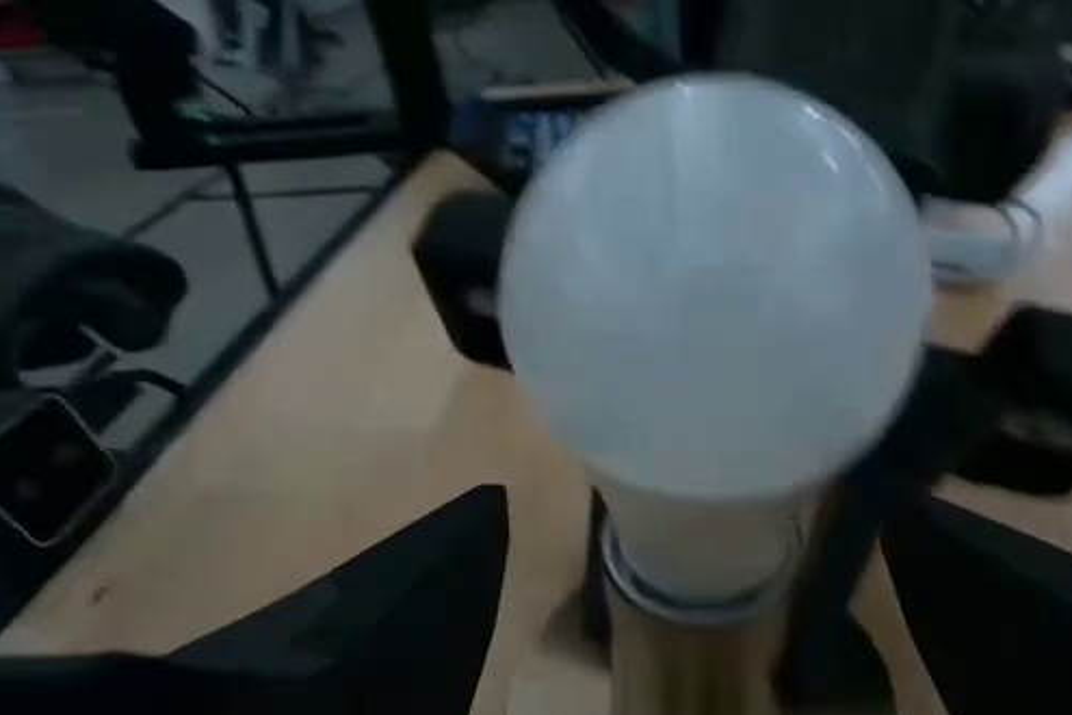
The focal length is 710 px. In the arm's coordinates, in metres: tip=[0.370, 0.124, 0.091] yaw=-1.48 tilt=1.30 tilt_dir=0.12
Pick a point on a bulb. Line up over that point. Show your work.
Bulb: pixel (717, 304)
Spot straight below the gripper: (695, 609)
Error right in the image ~ 0.004 m
Error up in the image ~ -0.006 m (measured parallel to the ground, though from here the point appears above the landing spot)
Image right, in the arm's axes = (cos(yaw), sin(yaw)) = (cos(-1.48), sin(-1.48)) = (0.091, -0.996)
Image up, in the arm's axes = (-sin(yaw), cos(yaw)) = (0.996, 0.091)
Move = error right * image right + error up * image up = 0.004 * (0.091, -0.996) + (-0.006) * (0.996, 0.091) = (-0.006, -0.005) m
Goal = tip + move = (0.370, 0.124) + (-0.006, -0.005) = (0.364, 0.119) m
Length of the move = sqrt((-0.006)**2 + (-0.005)**2) = 0.008 m
Lined up before moving (within 0.02 m)? 0.008 < 0.02, so yes
